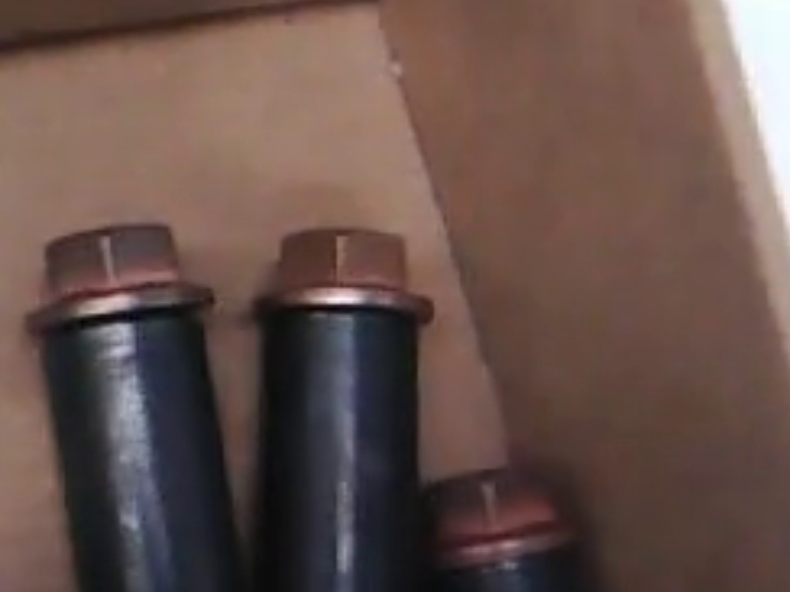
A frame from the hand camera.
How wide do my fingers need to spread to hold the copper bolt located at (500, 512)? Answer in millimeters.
15mm
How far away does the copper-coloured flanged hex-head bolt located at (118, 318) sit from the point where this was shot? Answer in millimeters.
169mm
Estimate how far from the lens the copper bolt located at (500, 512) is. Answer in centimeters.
17.8cm
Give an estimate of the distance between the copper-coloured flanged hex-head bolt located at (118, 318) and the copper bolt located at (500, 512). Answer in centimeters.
4.8cm
